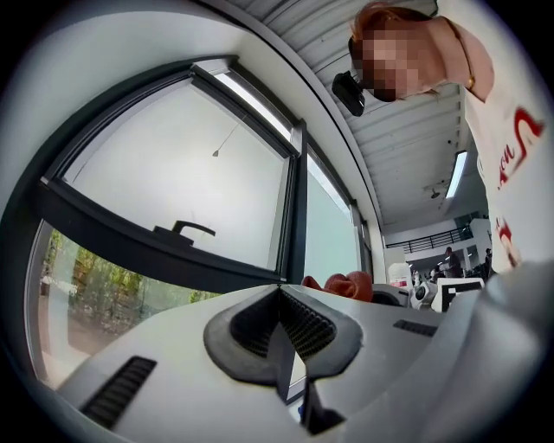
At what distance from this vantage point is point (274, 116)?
1033mm

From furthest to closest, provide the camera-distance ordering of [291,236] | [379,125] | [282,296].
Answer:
[379,125] → [291,236] → [282,296]

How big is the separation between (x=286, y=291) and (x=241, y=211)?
0.474 meters

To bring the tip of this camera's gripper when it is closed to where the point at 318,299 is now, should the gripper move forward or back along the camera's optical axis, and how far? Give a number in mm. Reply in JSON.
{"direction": "back", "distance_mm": 31}

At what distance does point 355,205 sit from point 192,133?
97.13 inches

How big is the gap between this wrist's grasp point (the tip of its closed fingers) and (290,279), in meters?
0.429

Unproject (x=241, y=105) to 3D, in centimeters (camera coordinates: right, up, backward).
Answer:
(-19.8, 63.5, -58.6)

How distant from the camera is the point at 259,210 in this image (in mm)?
606

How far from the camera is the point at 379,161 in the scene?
1.702 meters

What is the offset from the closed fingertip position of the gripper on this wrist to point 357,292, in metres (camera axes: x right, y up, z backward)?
(0.076, -0.025, -0.005)

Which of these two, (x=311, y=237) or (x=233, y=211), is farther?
(x=311, y=237)

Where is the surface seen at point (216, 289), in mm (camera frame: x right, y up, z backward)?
(-170, -202, -322)

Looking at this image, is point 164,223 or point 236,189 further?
point 236,189

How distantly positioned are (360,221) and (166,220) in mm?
2349

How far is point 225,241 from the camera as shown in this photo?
1.461ft

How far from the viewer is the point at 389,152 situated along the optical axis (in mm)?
1524

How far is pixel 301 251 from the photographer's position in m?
0.568

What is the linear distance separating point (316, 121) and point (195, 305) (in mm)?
1701

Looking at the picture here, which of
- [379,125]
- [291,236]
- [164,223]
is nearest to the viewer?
[164,223]

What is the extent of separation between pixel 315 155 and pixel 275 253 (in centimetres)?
139.4

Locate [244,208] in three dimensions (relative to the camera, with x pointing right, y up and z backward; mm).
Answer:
(-140, 38, -547)

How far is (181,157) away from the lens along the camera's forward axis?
0.393m

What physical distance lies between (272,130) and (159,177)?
0.663 meters

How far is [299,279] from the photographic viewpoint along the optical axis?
0.500 m

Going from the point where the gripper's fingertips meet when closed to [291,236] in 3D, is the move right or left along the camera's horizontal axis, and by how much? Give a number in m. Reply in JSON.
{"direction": "right", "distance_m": 0.056}

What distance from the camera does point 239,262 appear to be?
40.3 centimetres

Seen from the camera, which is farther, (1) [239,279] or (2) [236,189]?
(2) [236,189]
